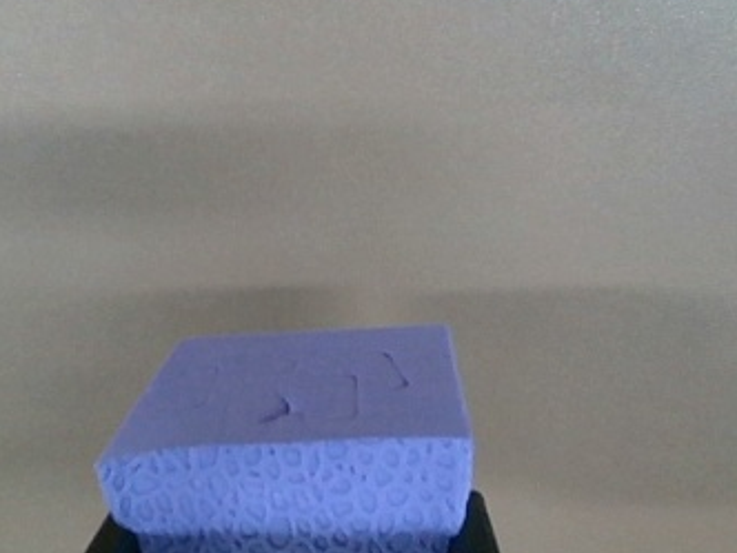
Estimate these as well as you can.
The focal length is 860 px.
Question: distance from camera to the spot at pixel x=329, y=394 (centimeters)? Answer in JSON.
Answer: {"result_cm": 15.6}

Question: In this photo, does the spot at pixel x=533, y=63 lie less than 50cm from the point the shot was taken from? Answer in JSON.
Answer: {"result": true}

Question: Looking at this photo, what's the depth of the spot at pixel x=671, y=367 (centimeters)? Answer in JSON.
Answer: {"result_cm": 26.9}

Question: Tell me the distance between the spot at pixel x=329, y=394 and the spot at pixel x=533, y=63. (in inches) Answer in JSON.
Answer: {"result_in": 5.4}

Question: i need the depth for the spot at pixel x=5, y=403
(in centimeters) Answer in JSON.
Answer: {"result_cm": 28.8}

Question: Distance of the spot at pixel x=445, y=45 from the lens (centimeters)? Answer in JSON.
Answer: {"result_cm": 24.9}

